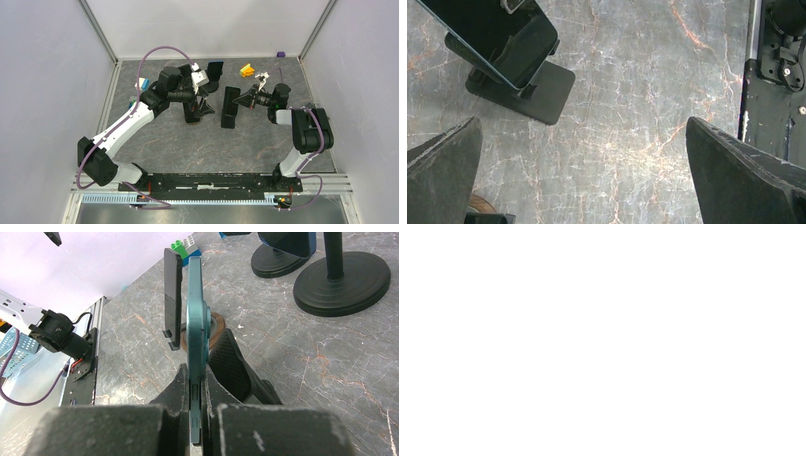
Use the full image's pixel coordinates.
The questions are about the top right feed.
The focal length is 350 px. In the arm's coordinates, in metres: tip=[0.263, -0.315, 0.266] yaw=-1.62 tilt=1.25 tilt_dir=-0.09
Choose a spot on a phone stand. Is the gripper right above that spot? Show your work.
Phone stand: pixel (536, 94)
Going straight down, the gripper lands at: (560, 182)
Error right in the picture: about -0.030 m
Error up in the picture: about 0.100 m
Picture right, in the arm's axes = (cos(yaw), sin(yaw)) = (cos(-1.62), sin(-1.62)) = (-0.049, -0.999)
Picture up, in the arm's axes = (-sin(yaw), cos(yaw)) = (0.999, -0.049)
Move = error right * picture right + error up * picture up = -0.030 * (-0.049, -0.999) + 0.100 * (0.999, -0.049) = (0.101, 0.025) m
Goal = tip + move = (0.263, -0.315) + (0.101, 0.025) = (0.364, -0.290) m
Length of the move = sqrt(0.101^2 + 0.025^2) = 0.104 m
Lined up (within 0.02 m)? 0.104 >= 0.02, so no
